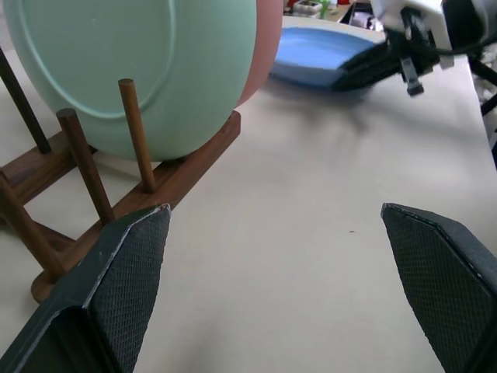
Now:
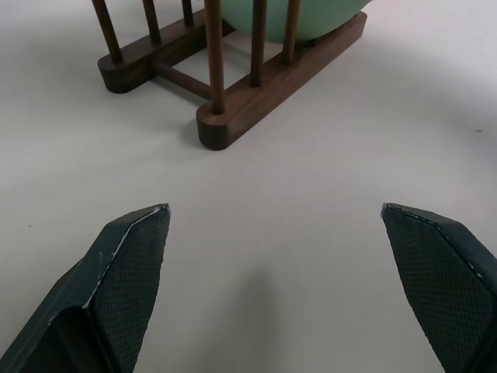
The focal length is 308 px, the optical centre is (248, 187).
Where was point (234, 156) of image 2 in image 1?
hidden
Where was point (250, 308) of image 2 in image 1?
out of view
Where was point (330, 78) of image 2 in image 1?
[208, 183]
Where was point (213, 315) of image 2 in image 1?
out of view
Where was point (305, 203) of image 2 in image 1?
[172, 357]
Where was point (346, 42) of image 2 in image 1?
[222, 142]
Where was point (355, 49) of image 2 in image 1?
[233, 145]
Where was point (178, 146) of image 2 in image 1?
[30, 306]
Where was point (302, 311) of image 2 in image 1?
out of view
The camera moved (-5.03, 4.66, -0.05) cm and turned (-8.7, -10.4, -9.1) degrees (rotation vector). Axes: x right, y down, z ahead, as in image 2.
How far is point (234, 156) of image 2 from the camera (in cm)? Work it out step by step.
Same point in image 1: hidden, so can't triangulate
Depth ≈ 18.8 cm
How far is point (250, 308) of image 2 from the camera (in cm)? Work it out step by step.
Same point in image 1: out of view, so can't triangulate
Depth ≈ 12.6 cm
